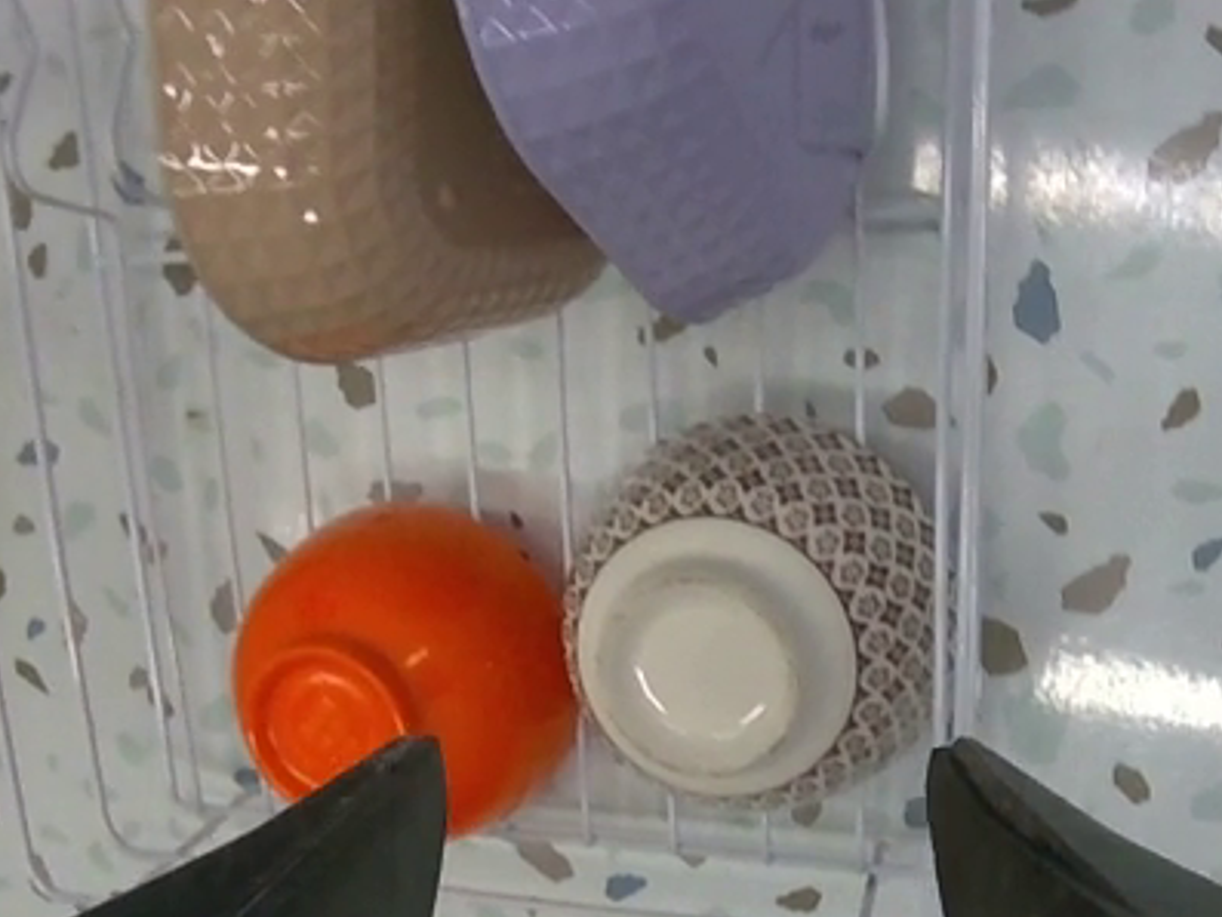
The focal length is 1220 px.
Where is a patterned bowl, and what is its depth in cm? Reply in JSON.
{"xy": [752, 576], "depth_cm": 29.5}
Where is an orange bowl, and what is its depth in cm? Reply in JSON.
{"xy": [404, 623], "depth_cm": 34.0}
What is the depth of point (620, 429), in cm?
38.3
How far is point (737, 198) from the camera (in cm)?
25.6
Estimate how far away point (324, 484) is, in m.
0.417
